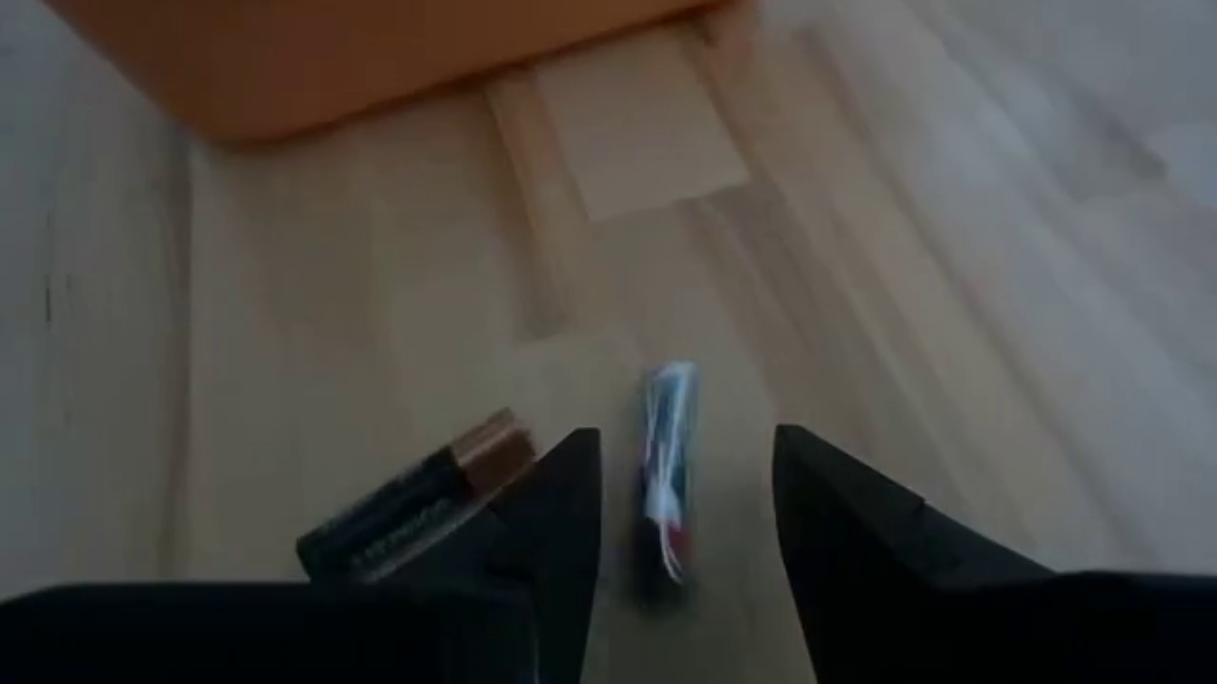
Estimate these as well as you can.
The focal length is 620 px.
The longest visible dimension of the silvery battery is 4.6 centimeters.
